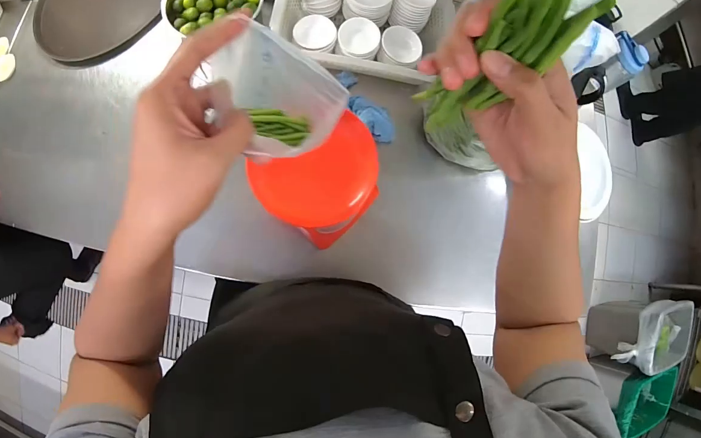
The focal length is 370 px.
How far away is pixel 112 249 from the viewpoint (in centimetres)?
22.2

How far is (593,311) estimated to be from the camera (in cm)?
172.4

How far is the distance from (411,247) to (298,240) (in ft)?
0.698

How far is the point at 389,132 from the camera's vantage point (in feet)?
2.039

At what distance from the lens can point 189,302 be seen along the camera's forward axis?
4.551ft

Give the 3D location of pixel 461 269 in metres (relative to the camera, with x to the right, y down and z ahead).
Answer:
(0.213, 0.096, 0.684)

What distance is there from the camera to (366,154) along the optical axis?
47.8 centimetres

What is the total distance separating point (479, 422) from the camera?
21.3 centimetres

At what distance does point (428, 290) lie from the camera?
2.276ft

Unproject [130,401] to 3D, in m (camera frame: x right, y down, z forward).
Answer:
(-0.172, 0.155, 0.237)

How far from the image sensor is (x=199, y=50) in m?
0.202

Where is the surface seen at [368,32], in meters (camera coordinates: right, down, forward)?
(0.042, -0.320, 0.586)

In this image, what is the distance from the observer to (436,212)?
26.75 inches
